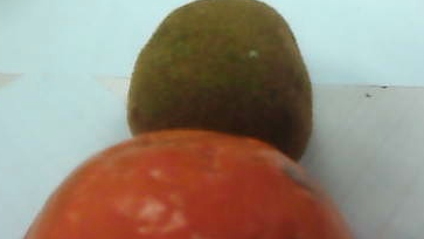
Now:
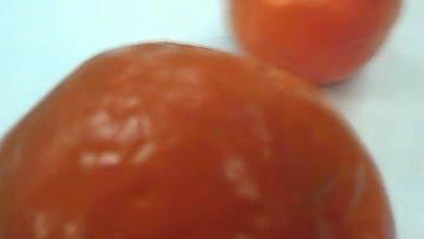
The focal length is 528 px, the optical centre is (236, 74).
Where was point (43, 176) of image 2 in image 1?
on the gripper
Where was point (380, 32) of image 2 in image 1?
out of view
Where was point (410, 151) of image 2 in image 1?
out of view
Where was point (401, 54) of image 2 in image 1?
out of view
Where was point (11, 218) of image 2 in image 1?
on the gripper
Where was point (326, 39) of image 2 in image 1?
out of view
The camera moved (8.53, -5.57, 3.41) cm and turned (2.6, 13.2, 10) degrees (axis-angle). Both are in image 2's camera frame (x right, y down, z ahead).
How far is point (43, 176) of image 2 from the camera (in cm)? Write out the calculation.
In image 1: it moves with the camera, so can't triangulate
Depth by eye ≈ 6.8 cm
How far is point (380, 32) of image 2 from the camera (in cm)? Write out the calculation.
In image 1: out of view, so can't triangulate
Depth by eye ≈ 20.3 cm
